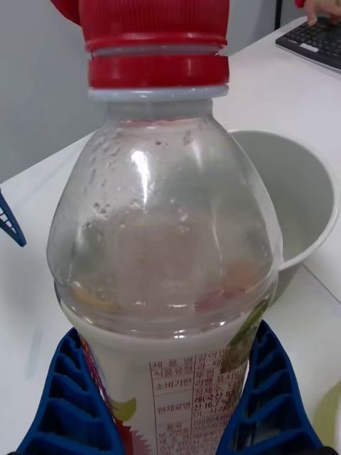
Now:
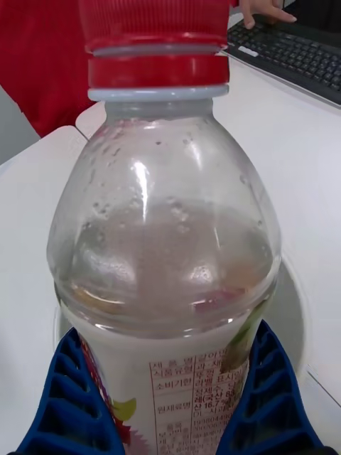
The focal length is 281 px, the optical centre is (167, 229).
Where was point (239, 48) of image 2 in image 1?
[301, 45]
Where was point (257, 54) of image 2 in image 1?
[318, 49]
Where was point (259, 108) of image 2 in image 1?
[315, 95]
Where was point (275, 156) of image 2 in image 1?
[326, 133]
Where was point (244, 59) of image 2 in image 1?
[304, 54]
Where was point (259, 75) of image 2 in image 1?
[318, 67]
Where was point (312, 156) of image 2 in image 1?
out of view
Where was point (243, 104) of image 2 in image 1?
[300, 91]
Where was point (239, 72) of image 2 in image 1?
[298, 65]
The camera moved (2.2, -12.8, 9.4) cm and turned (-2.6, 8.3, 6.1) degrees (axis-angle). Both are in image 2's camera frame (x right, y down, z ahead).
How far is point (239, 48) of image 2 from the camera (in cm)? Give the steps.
In image 1: (301, 45)
Lens distortion: small
Without the rotation = (301, 45) rotated by (2.6, -8.3, -6.1) degrees = (237, 25)
Disparity in y = 25 - 48 = -23 px
Pixels from centre = 25 - 229 = -204 px
Depth = (focal length * move down - pixels from centre * move ahead) / disparity = (281 * (-12.8) - (-204) * 9.4) / (-23) = (-3596.8 - (-1917.6)) / (-23) = -1679.2 / (-23) = 73.0 cm
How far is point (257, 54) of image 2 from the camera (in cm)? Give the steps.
In image 1: (318, 49)
Lens distortion: too large to triangulate
Depth by eye ≈ 70.4 cm
